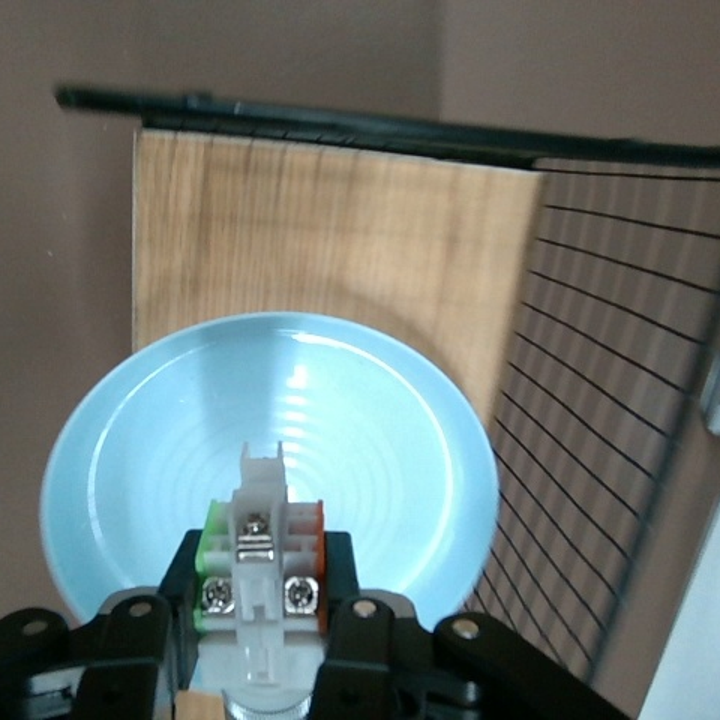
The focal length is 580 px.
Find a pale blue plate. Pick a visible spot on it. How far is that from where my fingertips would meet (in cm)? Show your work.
Where the fingertips would meet: pixel (266, 586), depth ≈ 16.4 cm
Pale blue plate: pixel (383, 438), depth ≈ 24.8 cm
Ahead = object depth - fingertip depth = 24.8 - 16.4 = 8.4 cm
Right of the fingertips ≈ 4.4 cm
Down from the fingertips ≈ -3.1 cm
Distance = √(ahead² + right² + down²) = √(8.4² + 4.4² + (-3.1)²) = 10.0 cm
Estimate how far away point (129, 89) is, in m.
0.33
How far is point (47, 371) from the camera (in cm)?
38.8
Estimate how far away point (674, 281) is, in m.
0.40
